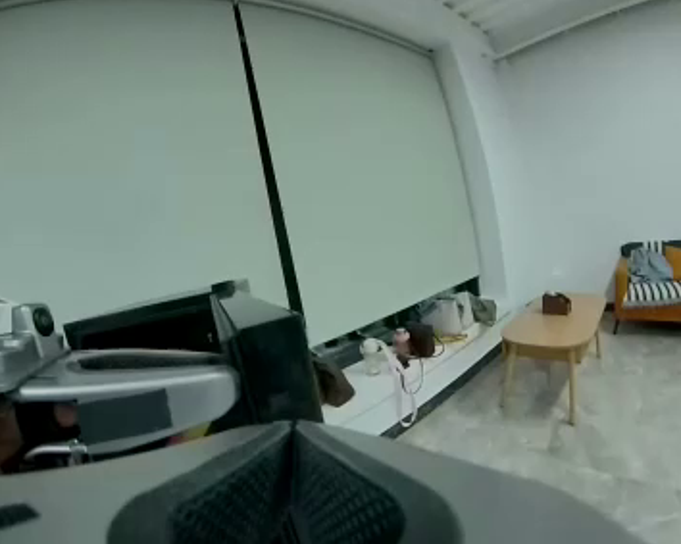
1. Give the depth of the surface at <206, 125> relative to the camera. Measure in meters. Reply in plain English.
The camera is 1.16 m from the surface at <206, 125>.
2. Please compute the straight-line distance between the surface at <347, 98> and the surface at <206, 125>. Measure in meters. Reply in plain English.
0.91 m
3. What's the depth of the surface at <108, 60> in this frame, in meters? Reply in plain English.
Depth: 0.87 m.
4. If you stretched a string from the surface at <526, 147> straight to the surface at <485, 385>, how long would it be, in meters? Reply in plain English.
Close to 2.50 m.
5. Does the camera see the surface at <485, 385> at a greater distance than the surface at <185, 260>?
Yep
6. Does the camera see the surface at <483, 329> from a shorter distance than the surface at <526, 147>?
Yep
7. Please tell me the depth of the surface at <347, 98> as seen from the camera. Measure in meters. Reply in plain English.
Roughly 1.66 m from the viewpoint.
